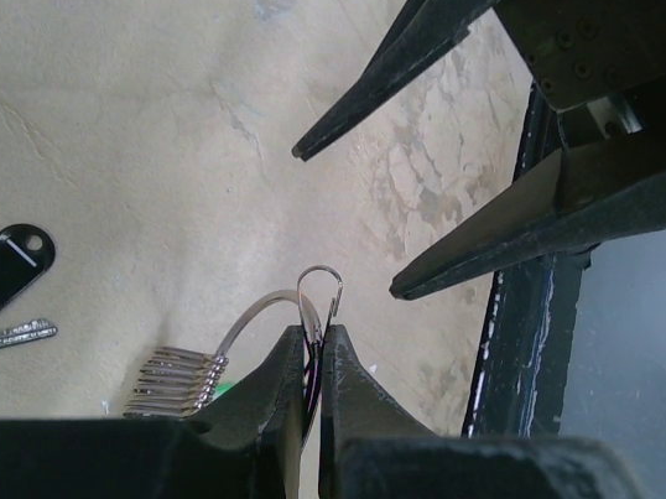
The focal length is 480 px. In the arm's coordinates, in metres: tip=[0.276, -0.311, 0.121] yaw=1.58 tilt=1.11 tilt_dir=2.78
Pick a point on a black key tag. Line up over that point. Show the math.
Black key tag: pixel (4, 266)
Where the gripper would land: (194, 335)
Error right in the picture ≈ -0.080 m
Error up in the picture ≈ 0.027 m
Picture right, in the arm's axes = (cos(yaw), sin(yaw)) = (cos(1.58), sin(1.58)) = (-0.009, 1.000)
Picture up, in the arm's axes = (-sin(yaw), cos(yaw)) = (-1.000, -0.009)
Move = error right × picture right + error up × picture up = -0.080 × (-0.009, 1.000) + 0.027 × (-1.000, -0.009) = (-0.026, -0.080) m
Goal = tip + move = (0.276, -0.311) + (-0.026, -0.080) = (0.250, -0.391) m
Distance to move = √((-0.026)² + (-0.080)²) = 0.084 m
Lined up to begin with (within 0.02 m)? 0.084 ≥ 0.02, so no
